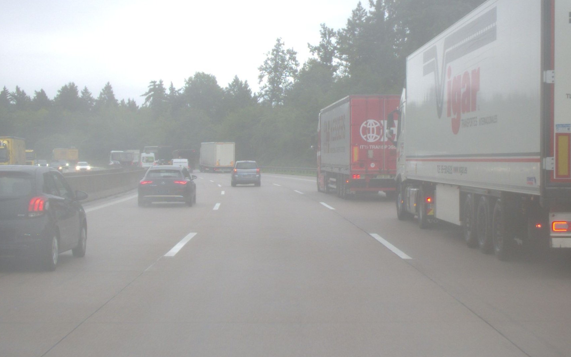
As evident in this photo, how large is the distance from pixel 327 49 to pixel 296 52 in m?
1.09

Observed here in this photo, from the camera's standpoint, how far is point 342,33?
41048 mm

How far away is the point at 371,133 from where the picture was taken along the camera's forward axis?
4126 cm

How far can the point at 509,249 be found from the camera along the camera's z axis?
533 inches

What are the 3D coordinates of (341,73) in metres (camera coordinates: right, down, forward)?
(2.04, -3.77, 41.12)

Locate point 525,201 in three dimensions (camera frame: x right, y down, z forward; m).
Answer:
(2.85, 0.27, 13.48)

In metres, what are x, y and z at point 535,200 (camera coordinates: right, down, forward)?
(2.98, 0.26, 13.55)

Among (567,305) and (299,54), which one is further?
(299,54)

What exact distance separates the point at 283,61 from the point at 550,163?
93.0ft

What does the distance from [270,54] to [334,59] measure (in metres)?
2.35

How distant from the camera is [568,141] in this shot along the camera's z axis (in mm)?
13482

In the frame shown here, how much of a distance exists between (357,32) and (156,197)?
398 inches

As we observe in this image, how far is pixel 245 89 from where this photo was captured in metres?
41.2

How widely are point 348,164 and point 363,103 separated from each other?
6.34m

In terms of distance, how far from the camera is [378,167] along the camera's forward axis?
1621 inches

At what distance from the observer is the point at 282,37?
41040 mm

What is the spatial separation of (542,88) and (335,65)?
27866 mm

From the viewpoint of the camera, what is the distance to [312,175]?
136ft

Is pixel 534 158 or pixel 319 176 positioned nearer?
pixel 534 158

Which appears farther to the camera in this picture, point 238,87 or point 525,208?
point 238,87

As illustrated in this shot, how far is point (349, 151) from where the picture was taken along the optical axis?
4133 cm
